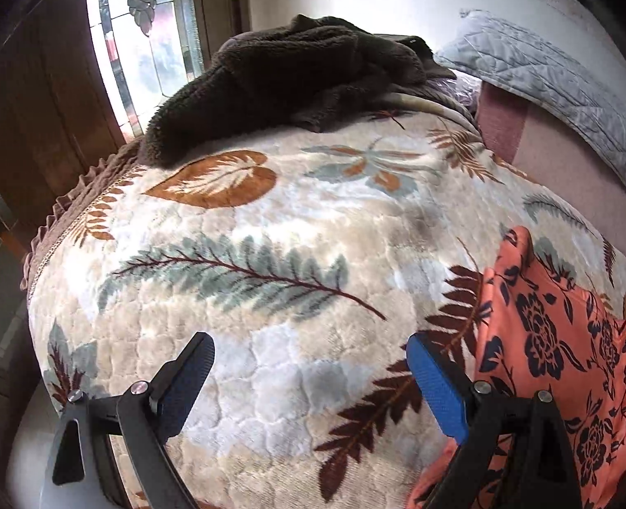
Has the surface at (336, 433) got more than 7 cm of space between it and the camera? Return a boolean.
true
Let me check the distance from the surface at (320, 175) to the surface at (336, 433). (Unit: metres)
They're about 0.240 m apart.
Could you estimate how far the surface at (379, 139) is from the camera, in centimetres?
Close to 32.9 cm.
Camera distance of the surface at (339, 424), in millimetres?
I'd estimate 124 mm.
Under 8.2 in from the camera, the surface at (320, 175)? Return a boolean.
false
